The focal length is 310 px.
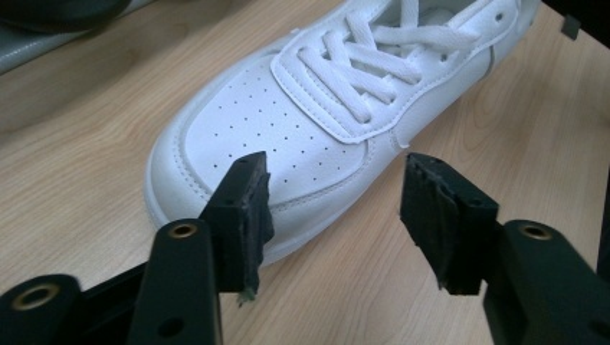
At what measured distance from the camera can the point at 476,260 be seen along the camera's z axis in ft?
0.255

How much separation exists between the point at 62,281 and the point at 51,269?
4.44 inches

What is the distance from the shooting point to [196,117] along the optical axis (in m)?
0.143

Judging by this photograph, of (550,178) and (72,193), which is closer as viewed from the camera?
(72,193)

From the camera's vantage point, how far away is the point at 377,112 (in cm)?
15.5

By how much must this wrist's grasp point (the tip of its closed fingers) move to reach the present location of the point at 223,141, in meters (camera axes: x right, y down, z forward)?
(-0.046, -0.016, 0.027)

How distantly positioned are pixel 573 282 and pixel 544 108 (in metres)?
0.318

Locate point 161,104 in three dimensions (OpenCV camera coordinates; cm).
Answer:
(-8.8, -4.2, 19.2)

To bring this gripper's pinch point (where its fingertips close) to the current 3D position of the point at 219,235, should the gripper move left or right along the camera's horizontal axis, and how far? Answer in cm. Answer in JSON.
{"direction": "left", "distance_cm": 3.0}

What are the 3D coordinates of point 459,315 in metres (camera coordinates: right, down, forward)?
(0.094, 0.087, 0.188)

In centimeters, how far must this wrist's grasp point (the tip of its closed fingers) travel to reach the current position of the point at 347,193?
4.2

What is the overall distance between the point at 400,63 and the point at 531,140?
19.7 cm

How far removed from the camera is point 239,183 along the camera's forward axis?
0.276ft

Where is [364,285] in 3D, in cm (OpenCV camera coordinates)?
(3.4, 6.5, 17.9)

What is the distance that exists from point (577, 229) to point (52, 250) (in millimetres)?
349

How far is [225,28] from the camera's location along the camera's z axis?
23.2 centimetres

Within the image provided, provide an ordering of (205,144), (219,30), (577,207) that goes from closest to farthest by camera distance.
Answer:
(205,144) < (219,30) < (577,207)

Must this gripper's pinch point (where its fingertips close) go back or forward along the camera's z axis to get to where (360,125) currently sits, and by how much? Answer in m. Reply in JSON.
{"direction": "forward", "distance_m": 0.039}

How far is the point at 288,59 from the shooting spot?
0.506 ft

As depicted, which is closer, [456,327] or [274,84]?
[274,84]

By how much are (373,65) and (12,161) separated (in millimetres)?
189

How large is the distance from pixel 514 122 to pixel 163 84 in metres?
0.290

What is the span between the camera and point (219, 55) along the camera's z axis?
22.0 centimetres

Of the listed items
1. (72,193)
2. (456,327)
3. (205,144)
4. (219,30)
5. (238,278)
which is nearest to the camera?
(238,278)

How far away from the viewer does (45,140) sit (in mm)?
165

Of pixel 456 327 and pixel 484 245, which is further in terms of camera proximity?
pixel 456 327

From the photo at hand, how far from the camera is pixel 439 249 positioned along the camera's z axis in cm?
8.4
